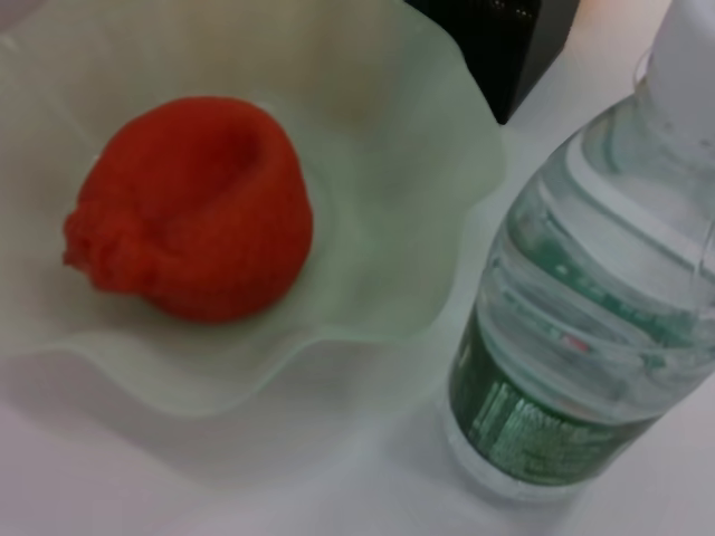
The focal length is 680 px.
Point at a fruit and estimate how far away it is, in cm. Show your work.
Position in the image: (189, 212)
Opposite edges: (95, 166), (308, 247)
Size in the image = √((308 - 95)² + (247 - 166)²) = 228 px
Real size ≈ 8.3 cm
Depth = focal length × real size / size in the image = 680 × 8.3 / 228 = 24.8 cm
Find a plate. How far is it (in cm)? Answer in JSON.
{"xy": [369, 223], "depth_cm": 30.5}
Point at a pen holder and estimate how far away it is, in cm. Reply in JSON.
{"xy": [504, 46], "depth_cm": 30.4}
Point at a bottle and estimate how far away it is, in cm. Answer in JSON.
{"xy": [582, 335], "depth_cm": 15.2}
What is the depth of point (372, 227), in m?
0.303
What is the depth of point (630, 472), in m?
0.246
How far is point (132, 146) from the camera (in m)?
0.252
